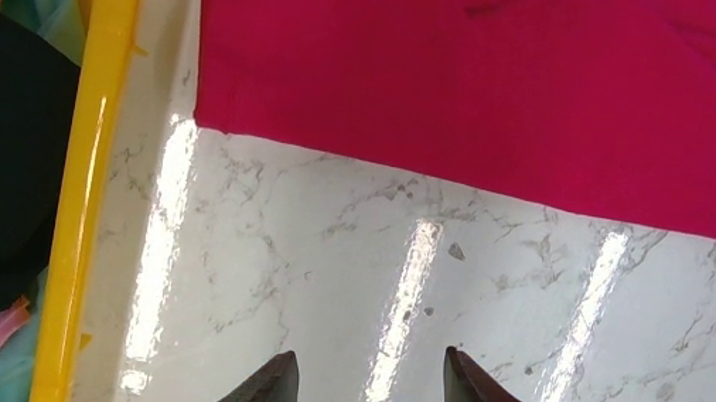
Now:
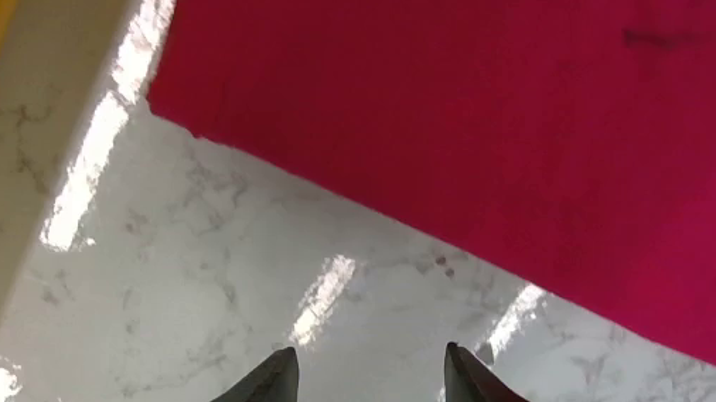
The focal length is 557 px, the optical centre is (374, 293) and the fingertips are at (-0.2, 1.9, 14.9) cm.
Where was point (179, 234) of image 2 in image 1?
[228, 207]
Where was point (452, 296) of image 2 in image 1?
[416, 212]
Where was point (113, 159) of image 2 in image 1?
[181, 167]
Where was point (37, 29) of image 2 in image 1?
[130, 99]
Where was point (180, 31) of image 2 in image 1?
[206, 60]
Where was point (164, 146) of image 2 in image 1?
[209, 152]
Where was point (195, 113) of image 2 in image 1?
[225, 117]
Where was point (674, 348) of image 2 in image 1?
[601, 217]
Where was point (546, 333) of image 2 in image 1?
[495, 226]
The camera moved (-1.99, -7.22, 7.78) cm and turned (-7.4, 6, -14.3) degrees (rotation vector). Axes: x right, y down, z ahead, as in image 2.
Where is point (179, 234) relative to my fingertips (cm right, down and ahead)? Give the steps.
In image 1: (228, 207)
Lens distortion: small
Corrected for the turn = (228, 207) rotated by (7.4, -6, 14.3) degrees = (195, 84)
Shift in y = 84 - 234 = -150 px
Pixels from centre = 84 - 293 = -209 px
Depth = (focal length · move down - pixels from centre · move ahead) / shift = (557 · (-7.22) - (-209) · 7.78) / (-150) = (-4021.54 - (-1626.02)) / (-150) = -2395.52 / (-150) = 16.0 cm
Right of the camera = (x - centre x) · depth / focal length = (179 - 374) · 16.0 / 557 = -5.6 cm
Down from the camera = (y - centre y) · depth / focal length = (234 - 293) · 16.0 / 557 = -1.7 cm
Offset = (right, down, depth) - fingertips = (-5.6, -1.7, 16.0) - (-0.2, 1.9, 14.9) = (-5.4, -3.6, 1.1) cm
Between the fingers? no
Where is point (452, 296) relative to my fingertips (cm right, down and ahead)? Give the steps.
In image 1: (416, 212)
Lens distortion: small
Corrected for the turn = (416, 212) rotated by (7.4, -6, 14.3) degrees = (387, 144)
Shift in y = 144 - 296 = -152 px
Pixels from centre = 144 - 293 = -149 px
Depth = (focal length · move down - pixels from centre · move ahead) / shift = (557 · (-7.22) - (-149) · 7.78) / (-152) = (-4021.54 - (-1159.22)) / (-152) = -2862.32 / (-152) = 18.8 cm
Right of the camera = (x - centre x) · depth / focal length = (452 - 374) · 18.8 / 557 = 2.6 cm
Down from the camera = (y - centre y) · depth / focal length = (296 - 293) · 18.8 / 557 = 0.1 cm
Offset = (right, down, depth) - fingertips = (2.6, 0.1, 18.8) - (-0.2, 1.9, 14.9) = (2.8, -1.8, 3.9) cm
Between the fingers? no
